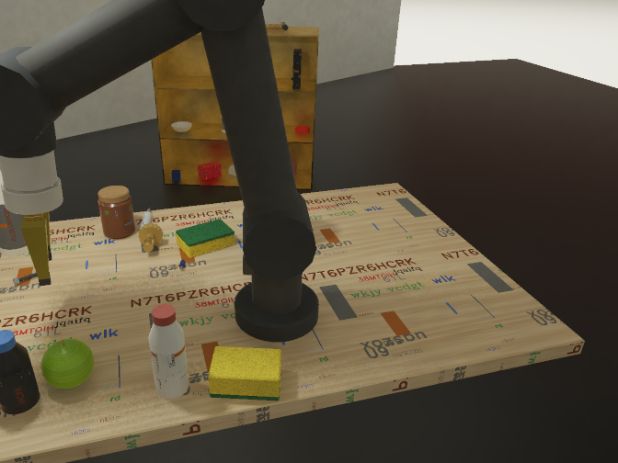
- How far off is the spot at [145, 200] from whoever took this picture? Tell me briefly.
- The depth of the spot at [145, 200] is 2710 millimeters.
- What is the Euclidean distance between the bolt at pixel [150, 236] and the spot at [94, 45]? Tell me briefly.
- As the crow flies, the bolt at pixel [150, 236] to the spot at [94, 45] is 486 millimeters.
- Quick one: depth of the bolt at pixel [150, 236]? Tell me briefly.
- The distance between the lens and the bolt at pixel [150, 236] is 1035 millimeters.
